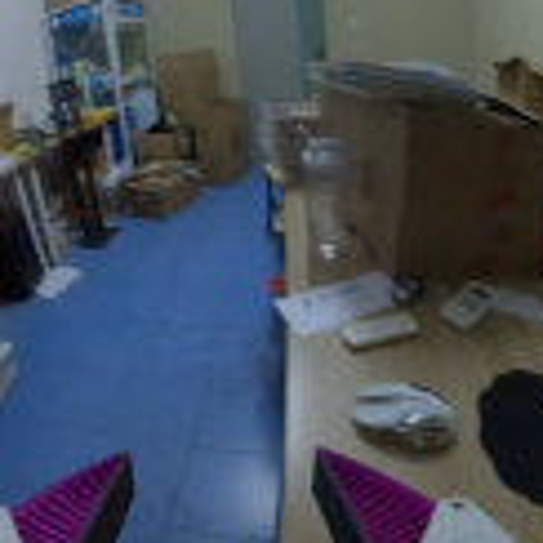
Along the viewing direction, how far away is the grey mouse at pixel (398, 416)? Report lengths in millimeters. 390 millimeters
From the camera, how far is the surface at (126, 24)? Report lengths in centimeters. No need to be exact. 294 centimeters
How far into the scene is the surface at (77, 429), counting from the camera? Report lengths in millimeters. 1201 millimeters
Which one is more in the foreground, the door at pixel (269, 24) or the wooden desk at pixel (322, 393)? the wooden desk
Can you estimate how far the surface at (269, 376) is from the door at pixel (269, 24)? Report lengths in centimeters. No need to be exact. 334 centimeters
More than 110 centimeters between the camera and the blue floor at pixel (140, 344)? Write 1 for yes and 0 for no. 1
